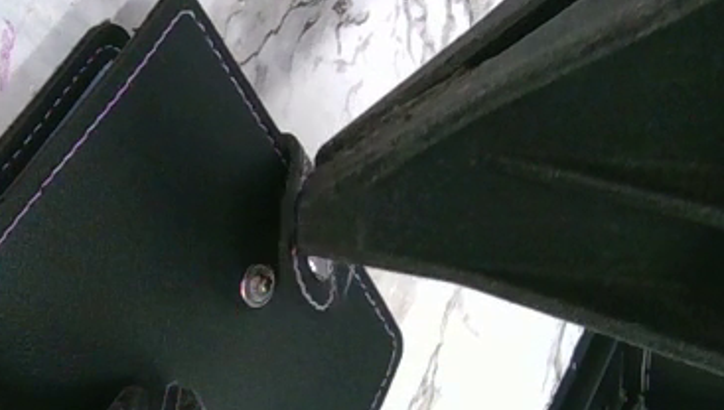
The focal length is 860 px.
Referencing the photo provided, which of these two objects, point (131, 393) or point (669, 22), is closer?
point (669, 22)

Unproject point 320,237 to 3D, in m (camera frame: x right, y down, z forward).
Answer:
(-0.008, 0.006, 0.148)

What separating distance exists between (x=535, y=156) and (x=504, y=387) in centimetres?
18.4

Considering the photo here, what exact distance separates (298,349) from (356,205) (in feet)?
0.16

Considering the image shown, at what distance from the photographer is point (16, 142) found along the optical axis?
0.443ft

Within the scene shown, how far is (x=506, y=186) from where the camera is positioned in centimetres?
13.4

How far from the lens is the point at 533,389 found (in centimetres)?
32.0

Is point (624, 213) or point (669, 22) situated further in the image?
point (624, 213)

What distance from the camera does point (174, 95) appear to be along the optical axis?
0.480 ft

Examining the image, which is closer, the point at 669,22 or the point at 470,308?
the point at 669,22

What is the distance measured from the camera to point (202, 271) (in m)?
0.15

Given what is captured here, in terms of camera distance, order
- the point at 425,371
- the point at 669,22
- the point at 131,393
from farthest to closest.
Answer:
the point at 425,371
the point at 131,393
the point at 669,22

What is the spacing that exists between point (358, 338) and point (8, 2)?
0.10m

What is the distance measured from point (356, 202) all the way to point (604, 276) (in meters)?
0.04

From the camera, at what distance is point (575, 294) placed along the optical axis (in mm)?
140

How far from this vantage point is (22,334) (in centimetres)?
12.4

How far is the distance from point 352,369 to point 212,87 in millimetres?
76

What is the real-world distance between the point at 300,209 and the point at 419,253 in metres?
0.02

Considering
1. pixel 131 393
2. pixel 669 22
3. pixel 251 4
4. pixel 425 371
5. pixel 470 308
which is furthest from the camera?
pixel 470 308

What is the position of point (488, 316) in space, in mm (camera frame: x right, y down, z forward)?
(40, 37, 287)

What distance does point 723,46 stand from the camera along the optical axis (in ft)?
0.38

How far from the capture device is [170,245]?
148mm

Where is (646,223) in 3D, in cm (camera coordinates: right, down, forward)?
(4.0, 0.3, 13.3)
